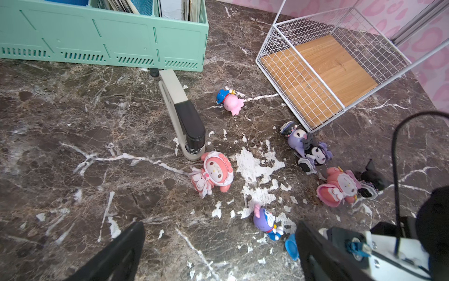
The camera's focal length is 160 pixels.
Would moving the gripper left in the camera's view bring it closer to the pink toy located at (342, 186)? No
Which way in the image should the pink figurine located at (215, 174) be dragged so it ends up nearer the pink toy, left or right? Right
